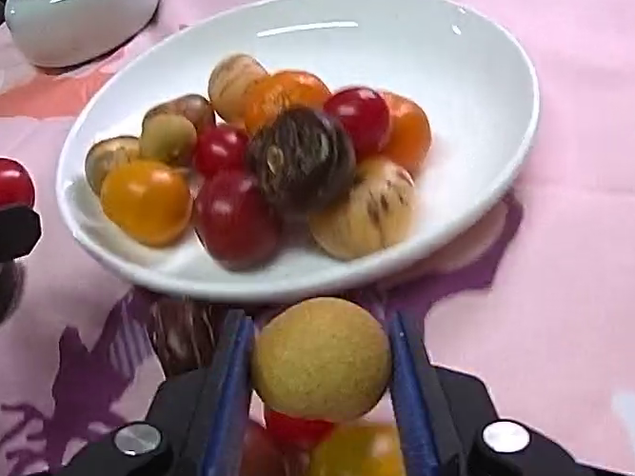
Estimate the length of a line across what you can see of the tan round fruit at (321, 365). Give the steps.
True size ≈ 2.4 cm
Opposite edges: (316, 418), (329, 297)
Size in the image = √((329 − 316)² + (418 − 297)²) = 122 px
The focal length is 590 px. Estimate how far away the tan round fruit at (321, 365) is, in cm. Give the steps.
Depth = focal length × true size / size in the image = 590 × 2.4 / 122 = 11.6 cm
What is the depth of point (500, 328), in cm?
21.3
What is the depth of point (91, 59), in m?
0.46
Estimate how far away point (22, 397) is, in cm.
22.4
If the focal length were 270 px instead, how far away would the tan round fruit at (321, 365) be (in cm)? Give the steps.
Depth = focal length × true size / size in the image = 270 × 2.4 / 122 = 5.3 cm
